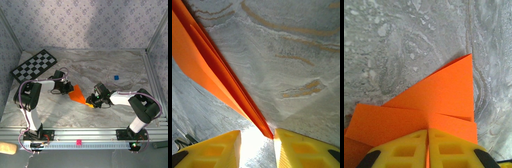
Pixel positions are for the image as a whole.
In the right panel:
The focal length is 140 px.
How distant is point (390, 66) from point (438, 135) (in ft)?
0.156

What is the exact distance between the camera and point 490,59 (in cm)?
12.1

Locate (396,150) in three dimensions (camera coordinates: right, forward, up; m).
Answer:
(-0.015, 0.066, -0.032)

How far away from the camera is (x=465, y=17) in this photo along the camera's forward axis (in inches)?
3.34

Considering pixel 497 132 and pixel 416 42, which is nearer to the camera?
pixel 416 42

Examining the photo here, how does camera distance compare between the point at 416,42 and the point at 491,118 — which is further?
the point at 491,118

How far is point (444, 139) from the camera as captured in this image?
0.237ft

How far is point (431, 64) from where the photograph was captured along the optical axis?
0.255ft

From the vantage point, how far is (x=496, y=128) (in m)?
0.193

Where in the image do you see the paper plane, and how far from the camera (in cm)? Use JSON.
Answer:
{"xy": [443, 94], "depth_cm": 8.7}

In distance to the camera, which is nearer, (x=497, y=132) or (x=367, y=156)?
(x=367, y=156)

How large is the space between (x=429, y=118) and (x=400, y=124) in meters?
0.019

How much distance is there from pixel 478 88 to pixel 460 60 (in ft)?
0.149

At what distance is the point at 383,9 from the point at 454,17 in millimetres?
43

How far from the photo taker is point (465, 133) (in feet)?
0.351

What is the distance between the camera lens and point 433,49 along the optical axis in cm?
7.5

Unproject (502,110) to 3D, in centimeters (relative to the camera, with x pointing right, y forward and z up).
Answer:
(10.1, 18.8, -3.6)

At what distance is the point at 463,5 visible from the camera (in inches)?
3.17
